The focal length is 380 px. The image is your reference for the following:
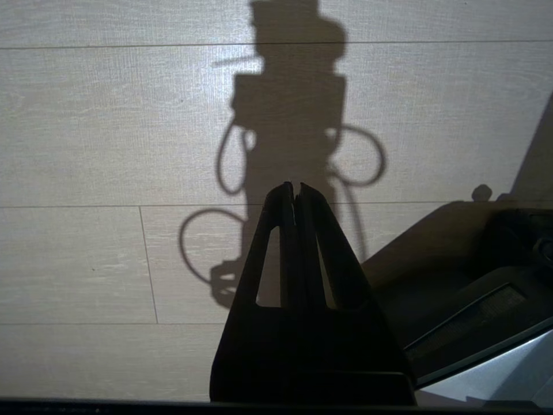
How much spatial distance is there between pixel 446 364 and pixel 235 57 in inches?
14.92

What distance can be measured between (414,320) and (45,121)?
1.591 feet

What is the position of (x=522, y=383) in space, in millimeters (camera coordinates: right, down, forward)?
(196, 141, 303)

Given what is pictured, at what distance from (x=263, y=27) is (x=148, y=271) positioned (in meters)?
0.36

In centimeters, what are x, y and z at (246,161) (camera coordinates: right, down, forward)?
(-3.9, -5.9, 48.0)

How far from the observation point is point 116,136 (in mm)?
461

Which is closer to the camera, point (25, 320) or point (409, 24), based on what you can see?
point (409, 24)

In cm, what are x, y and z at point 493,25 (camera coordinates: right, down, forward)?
(24.4, -20.5, 43.2)

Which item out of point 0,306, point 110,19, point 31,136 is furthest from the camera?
point 0,306

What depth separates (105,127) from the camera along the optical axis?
45.6cm

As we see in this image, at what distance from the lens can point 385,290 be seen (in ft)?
1.78

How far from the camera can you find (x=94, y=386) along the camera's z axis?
0.62m

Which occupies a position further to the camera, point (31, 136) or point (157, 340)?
point (157, 340)

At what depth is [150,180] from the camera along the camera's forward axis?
48.3 cm

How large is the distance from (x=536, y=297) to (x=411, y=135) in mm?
237

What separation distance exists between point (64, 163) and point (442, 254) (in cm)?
52.9

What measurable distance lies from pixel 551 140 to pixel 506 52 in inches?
5.20

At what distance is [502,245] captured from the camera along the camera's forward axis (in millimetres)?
469

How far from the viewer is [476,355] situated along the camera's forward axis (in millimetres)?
304

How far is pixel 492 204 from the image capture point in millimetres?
515

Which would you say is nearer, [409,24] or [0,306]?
[409,24]

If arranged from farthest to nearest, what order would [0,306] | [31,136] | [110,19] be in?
[0,306]
[31,136]
[110,19]

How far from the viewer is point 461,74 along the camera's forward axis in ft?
1.48
